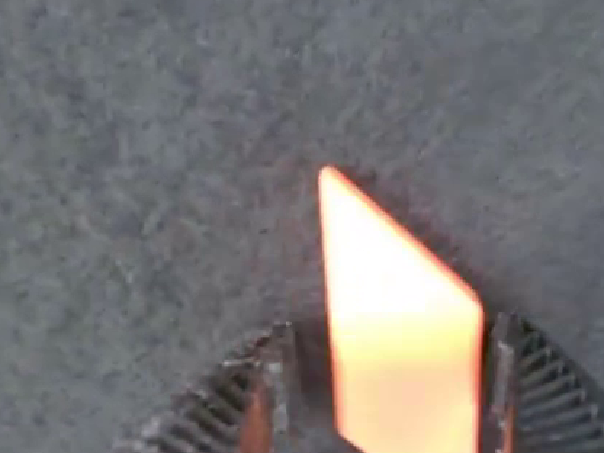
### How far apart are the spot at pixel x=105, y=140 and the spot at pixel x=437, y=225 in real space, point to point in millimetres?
Just about 57 millimetres.

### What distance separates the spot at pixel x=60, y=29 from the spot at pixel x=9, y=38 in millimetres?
Best guess: 8 millimetres.

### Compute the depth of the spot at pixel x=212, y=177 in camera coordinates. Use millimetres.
Close to 111 millimetres.

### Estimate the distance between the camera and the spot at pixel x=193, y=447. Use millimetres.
Its depth is about 92 millimetres.

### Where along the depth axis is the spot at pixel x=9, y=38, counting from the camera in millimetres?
Its depth is about 103 millimetres.

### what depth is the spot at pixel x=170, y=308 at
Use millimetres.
Close to 119 millimetres.

